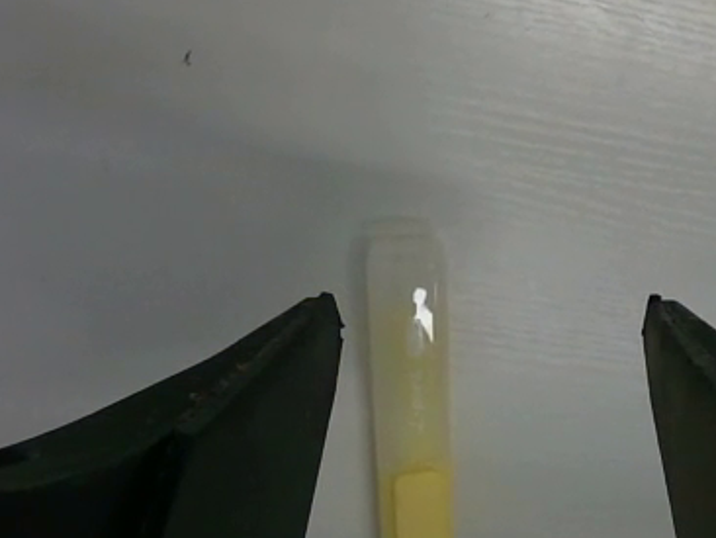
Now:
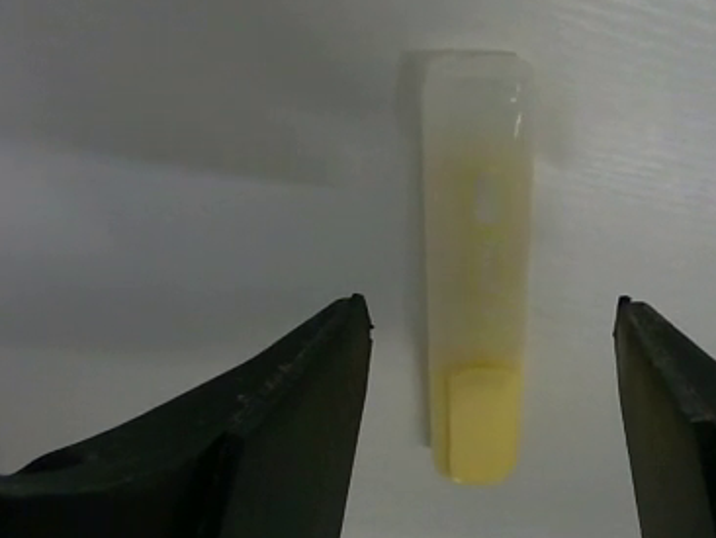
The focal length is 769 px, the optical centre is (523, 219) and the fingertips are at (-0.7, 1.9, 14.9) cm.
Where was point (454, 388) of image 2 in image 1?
[399, 491]
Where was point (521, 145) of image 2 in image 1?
[439, 301]
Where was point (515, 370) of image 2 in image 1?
[447, 477]
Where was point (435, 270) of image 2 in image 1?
[379, 396]
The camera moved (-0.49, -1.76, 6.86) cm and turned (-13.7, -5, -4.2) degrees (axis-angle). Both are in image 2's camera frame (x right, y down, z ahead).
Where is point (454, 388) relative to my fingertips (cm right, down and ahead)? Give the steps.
Match in image 1: (399, 491)
Lens distortion: small
Corrected for the turn = (399, 491) rotated by (13.7, 5, 4.2) degrees = (460, 288)
Shift in y = 288 - 388 = -100 px
Pixels from centre = 288 - 219 = 69 px
Depth = (focal length · move down - pixels from centre · move ahead) / shift = (769 · (-1.76) - 69 · 6.86) / (-100) = (-1353.44 - 473.34) / (-100) = -1826.78 / (-100) = 18.3 cm
Right of the camera = (x - centre x) · depth / focal length = (454 - 523) · 18.3 / 769 = -1.6 cm
Down from the camera = (y - centre y) · depth / focal length = (388 - 219) · 18.3 / 769 = 4.0 cm
Offset = (right, down, depth) - fingertips = (-1.6, 4.0, 18.3) - (-0.7, 1.9, 14.9) = (-0.9, 2.1, 3.4) cm
Between the fingers? no
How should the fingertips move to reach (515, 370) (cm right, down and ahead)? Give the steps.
Match in image 1: (447, 477)
Lens distortion: small
Corrected for the turn = (447, 477) rotated by (13.7, 5, 4.2) degrees = (505, 280)
Shift in y = 280 - 370 = -90 px
Pixels from centre = 280 - 219 = 61 px
Depth = (focal length · move down - pixels from centre · move ahead) / shift = (769 · (-1.76) - 61 · 6.86) / (-90) = (-1353.44 - 418.46) / (-90) = -1771.9 / (-90) = 19.7 cm
Right of the camera = (x - centre x) · depth / focal length = (515 - 523) · 19.7 / 769 = -0.2 cm
Down from the camera = (y - centre y) · depth / focal length = (370 - 219) · 19.7 / 769 = 3.9 cm
Offset = (right, down, depth) - fingertips = (-0.2, 3.9, 19.7) - (-0.7, 1.9, 14.9) = (0.5, 2.0, 4.8) cm
Between the fingers? no
